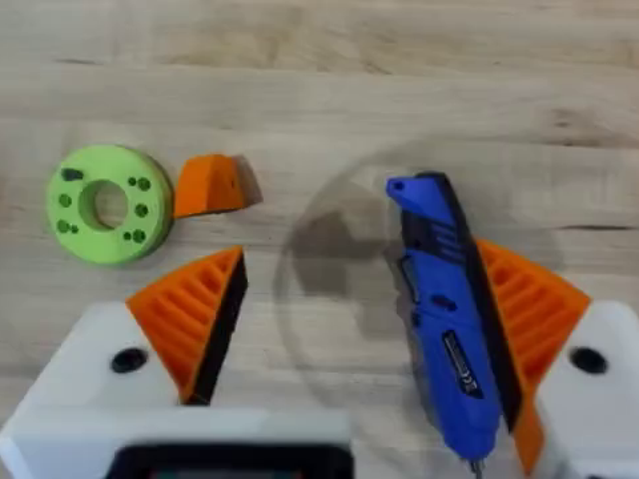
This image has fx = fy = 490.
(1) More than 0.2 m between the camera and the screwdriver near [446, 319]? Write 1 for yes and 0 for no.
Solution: 1
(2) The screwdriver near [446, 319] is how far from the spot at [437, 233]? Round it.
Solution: roughly 0.06 m
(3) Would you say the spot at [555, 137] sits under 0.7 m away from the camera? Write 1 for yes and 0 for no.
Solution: 1
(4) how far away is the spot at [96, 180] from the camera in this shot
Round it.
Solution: roughly 0.36 m
